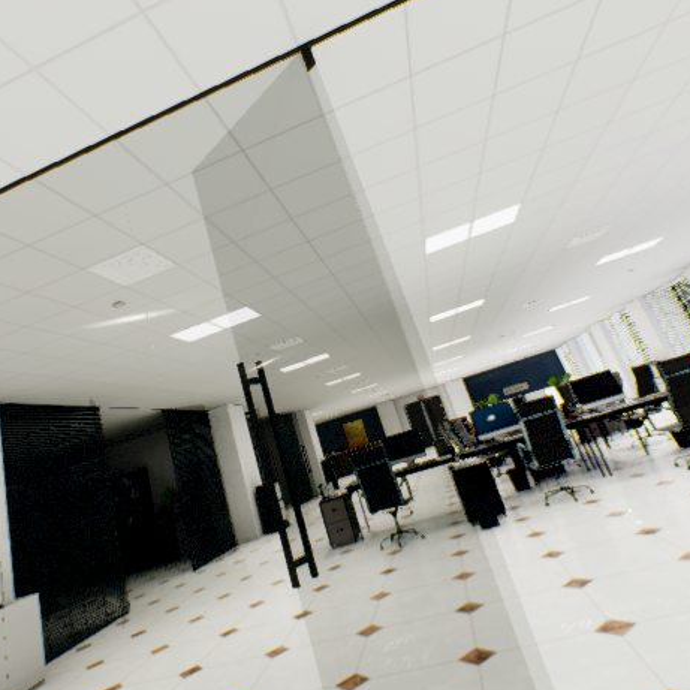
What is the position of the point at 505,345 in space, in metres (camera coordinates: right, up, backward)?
(5.52, 0.10, -17.51)

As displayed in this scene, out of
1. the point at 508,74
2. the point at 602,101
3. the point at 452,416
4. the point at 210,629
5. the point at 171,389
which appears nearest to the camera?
the point at 508,74

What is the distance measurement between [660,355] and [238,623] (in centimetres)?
1553

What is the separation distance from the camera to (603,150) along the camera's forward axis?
4240 millimetres

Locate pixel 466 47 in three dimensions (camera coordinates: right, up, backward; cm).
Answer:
(62, 155, -242)

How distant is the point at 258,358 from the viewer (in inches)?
306

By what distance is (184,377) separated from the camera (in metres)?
7.50

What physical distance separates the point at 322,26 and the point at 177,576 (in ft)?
30.5

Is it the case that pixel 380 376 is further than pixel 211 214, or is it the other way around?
pixel 380 376

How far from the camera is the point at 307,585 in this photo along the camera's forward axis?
5604mm

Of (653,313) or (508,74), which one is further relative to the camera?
(653,313)

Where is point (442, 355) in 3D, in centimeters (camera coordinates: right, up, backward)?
(286, -24, -1492)

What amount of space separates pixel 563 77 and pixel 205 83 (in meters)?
2.24

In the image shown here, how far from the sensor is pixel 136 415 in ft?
30.4

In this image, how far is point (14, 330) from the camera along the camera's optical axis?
3877 mm

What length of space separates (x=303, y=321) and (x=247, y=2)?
15.8 feet

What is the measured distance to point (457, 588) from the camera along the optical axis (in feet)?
13.7

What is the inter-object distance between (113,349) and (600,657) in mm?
4810

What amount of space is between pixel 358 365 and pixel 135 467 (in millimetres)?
6193

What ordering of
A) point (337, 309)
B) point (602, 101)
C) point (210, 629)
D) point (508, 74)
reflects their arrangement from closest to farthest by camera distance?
point (508, 74) → point (602, 101) → point (210, 629) → point (337, 309)

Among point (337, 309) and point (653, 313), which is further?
point (653, 313)

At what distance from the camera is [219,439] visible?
37.1ft

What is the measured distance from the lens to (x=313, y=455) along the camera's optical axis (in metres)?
17.9
